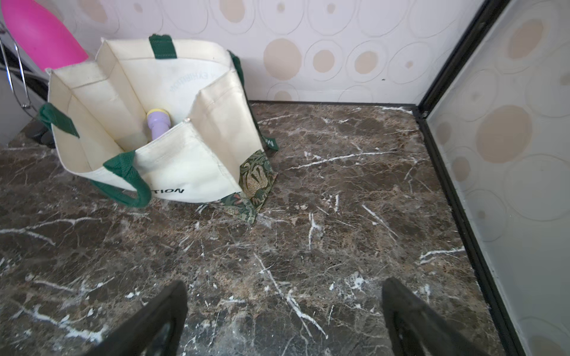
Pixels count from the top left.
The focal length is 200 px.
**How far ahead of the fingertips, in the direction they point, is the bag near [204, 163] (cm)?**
19.2cm.

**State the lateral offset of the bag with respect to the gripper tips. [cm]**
11.2cm to the left.

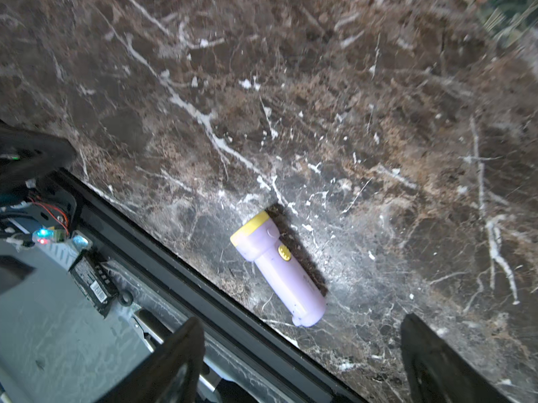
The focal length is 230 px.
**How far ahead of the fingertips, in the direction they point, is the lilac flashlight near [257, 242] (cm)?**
11.7cm.

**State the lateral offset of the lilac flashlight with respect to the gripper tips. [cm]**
4.5cm to the left.

